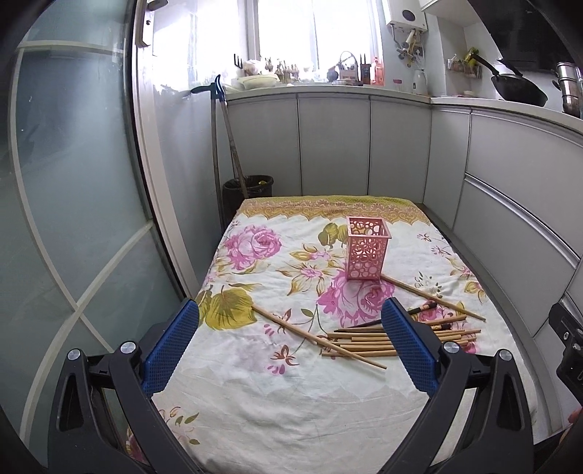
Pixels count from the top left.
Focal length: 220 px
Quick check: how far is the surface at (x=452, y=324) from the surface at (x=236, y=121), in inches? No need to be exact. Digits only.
51
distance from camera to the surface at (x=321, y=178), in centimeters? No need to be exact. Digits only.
127
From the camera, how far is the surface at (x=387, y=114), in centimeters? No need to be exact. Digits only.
105
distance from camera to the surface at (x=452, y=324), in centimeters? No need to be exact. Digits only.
29
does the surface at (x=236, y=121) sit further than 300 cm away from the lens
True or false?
false
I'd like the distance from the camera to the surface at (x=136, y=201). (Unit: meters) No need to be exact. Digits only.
0.36
